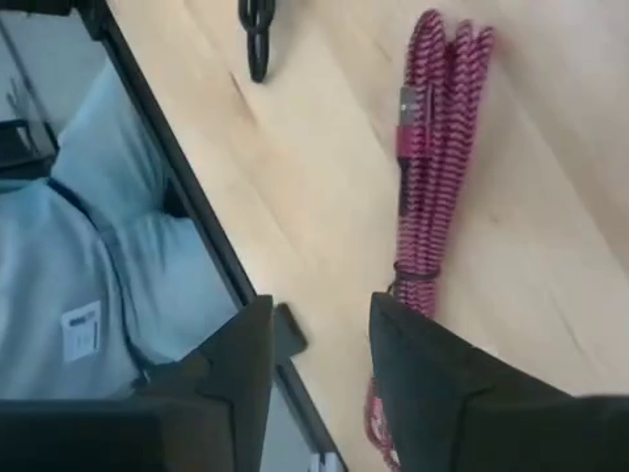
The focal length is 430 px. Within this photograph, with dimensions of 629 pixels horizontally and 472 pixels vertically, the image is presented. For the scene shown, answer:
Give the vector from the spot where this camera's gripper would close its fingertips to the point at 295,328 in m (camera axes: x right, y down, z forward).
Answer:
(-0.013, 0.026, 0.100)

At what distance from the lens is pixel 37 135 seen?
238.6 cm

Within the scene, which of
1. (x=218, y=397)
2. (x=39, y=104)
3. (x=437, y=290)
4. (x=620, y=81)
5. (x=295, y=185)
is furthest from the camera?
(x=39, y=104)

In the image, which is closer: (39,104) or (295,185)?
(295,185)

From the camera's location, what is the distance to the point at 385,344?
0.09m

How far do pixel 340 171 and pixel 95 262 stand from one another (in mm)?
614

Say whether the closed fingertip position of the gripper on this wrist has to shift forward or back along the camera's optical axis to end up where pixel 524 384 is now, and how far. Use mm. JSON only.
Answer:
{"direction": "back", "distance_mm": 45}

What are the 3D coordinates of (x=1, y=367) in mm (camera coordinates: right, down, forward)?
(-415, 175, 531)

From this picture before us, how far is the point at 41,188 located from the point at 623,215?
0.79 meters

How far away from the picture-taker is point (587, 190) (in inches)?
4.96

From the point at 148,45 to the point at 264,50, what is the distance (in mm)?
83

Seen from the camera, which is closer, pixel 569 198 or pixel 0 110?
pixel 569 198

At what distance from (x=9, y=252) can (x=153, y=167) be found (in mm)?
261

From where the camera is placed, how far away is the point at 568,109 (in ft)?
0.40

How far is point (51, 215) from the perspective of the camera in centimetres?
65.2

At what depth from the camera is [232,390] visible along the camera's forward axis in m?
0.06

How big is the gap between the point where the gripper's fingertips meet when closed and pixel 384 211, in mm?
66

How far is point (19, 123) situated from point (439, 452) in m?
3.10

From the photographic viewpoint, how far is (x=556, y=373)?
145 millimetres

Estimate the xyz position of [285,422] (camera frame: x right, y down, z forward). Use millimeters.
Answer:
(-17, 105, 238)

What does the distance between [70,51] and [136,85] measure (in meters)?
2.17

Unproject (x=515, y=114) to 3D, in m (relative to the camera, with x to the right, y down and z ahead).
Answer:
(0.060, -0.036, 0.131)

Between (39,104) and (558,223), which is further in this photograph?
(39,104)

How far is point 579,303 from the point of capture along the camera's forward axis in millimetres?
135

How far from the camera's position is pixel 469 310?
6.15 inches

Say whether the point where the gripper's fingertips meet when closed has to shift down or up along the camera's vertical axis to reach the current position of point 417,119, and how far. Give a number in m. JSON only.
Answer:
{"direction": "up", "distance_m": 0.055}

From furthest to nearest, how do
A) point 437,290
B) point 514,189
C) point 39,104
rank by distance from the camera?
point 39,104 → point 437,290 → point 514,189
